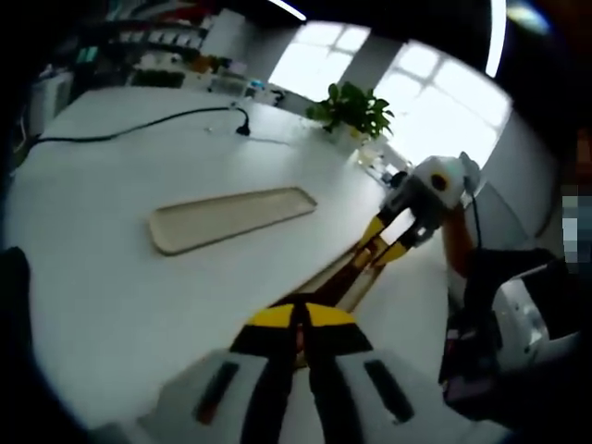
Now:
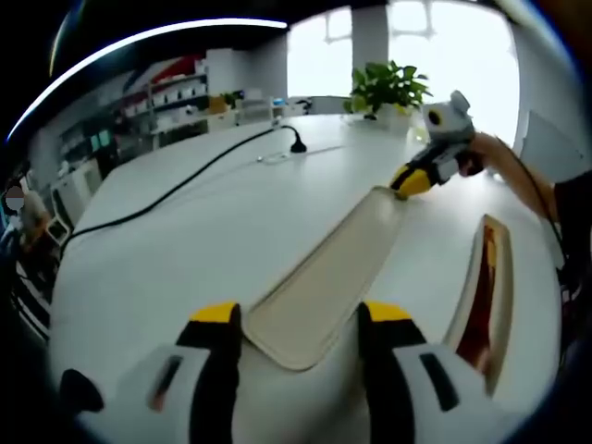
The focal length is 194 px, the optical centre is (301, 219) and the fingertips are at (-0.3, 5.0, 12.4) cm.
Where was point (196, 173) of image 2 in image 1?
[153, 122]
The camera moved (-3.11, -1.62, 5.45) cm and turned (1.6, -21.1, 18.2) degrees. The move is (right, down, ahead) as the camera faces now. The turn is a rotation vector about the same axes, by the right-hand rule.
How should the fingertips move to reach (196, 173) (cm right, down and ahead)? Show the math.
In image 1: (153, 122)
Lens distortion: too large to triangulate
Depth ≈ 26.5 cm
Right of the camera ≈ -16.4 cm
Down from the camera ≈ -7.2 cm
From the fingertips = (right, down, depth) - fingertips = (-16.4, -7.2, 26.5) - (-0.3, 5.0, 12.4) = (-16.1, -12.2, 14.1) cm
Would the fingertips close on that exact spot? no
